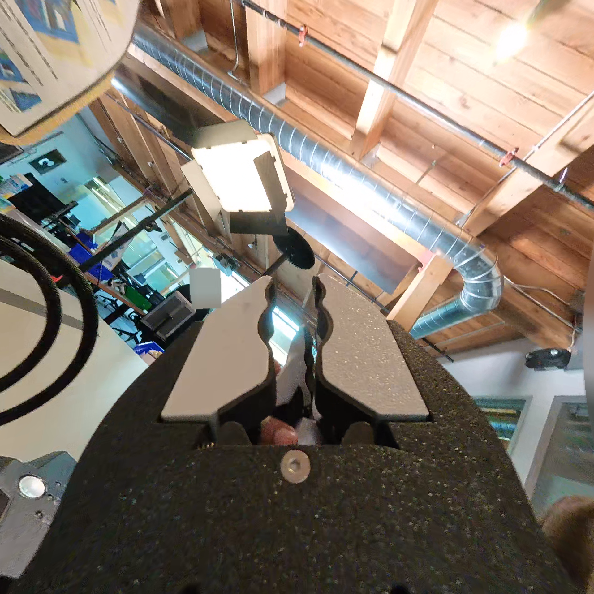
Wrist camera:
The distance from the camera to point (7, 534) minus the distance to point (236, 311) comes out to 21 mm.
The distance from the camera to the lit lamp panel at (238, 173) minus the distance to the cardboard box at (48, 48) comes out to 379 mm.
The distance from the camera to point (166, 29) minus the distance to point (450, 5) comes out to 1414 mm.
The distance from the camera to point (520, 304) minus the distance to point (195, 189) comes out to 1431 mm.
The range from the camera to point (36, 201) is 2742 mm.
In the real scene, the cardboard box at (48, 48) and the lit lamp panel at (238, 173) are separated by 413 mm, point to point.
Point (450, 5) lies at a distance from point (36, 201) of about 4090 mm.
